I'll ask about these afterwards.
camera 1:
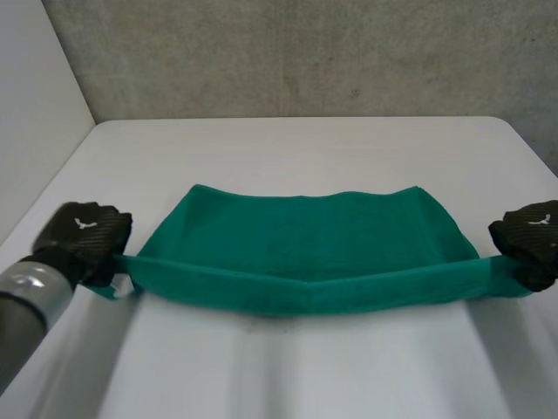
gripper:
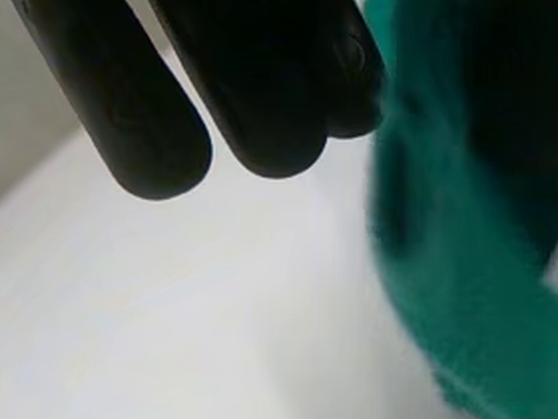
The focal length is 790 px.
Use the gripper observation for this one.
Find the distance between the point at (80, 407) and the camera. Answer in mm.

Looks like 405 mm.

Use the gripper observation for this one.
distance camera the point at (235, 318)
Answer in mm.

Depth: 362 mm.

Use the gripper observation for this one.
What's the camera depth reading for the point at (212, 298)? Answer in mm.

387 mm or so.

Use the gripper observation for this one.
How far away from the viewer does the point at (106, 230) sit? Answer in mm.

539 mm or so.

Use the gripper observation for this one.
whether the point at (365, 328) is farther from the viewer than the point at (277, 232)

no

